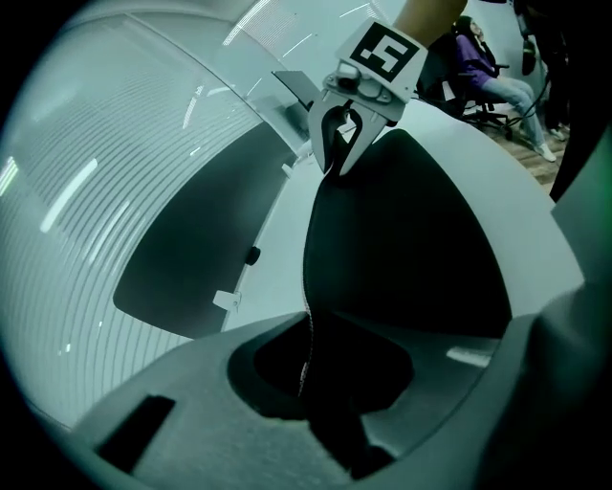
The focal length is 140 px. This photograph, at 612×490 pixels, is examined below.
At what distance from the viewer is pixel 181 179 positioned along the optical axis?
0.937 feet

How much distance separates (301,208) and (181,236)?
0.288 metres

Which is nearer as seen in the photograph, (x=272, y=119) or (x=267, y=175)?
(x=267, y=175)

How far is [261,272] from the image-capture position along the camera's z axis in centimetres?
31.9

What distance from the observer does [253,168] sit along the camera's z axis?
17.25 inches

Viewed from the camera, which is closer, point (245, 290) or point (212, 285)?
point (212, 285)

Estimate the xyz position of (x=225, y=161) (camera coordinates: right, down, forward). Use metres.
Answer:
(-0.247, -0.238, 0.358)

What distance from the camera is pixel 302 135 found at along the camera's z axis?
851 mm

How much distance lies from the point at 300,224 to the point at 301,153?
1.474 ft

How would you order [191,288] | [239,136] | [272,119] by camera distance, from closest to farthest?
1. [191,288]
2. [239,136]
3. [272,119]

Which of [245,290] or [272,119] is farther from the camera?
[272,119]

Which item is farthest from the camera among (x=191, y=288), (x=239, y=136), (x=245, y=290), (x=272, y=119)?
(x=272, y=119)

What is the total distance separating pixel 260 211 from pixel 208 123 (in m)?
0.376

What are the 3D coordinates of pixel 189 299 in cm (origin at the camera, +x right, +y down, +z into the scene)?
(-24.5, 11.7, 23.7)

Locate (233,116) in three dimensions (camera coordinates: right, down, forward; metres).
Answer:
(-0.308, -0.515, 0.439)

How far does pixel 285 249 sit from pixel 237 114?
0.629m

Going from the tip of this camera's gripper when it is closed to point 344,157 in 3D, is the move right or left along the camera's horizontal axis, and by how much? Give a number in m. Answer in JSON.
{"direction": "right", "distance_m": 0.039}

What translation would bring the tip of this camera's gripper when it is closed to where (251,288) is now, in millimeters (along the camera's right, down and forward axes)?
(-138, 53, 199)

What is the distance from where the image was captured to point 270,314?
0.757ft

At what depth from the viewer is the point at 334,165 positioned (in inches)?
7.21

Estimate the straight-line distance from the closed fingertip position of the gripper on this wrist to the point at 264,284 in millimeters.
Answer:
208

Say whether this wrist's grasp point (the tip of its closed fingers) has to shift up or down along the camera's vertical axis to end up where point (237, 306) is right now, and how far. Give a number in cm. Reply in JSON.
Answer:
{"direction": "down", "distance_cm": 9.7}

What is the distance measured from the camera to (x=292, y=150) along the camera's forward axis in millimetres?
646

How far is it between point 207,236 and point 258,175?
0.271 meters

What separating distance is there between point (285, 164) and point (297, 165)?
62 millimetres

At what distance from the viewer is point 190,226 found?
0.267 m

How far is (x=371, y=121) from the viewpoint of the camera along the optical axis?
5.30 inches
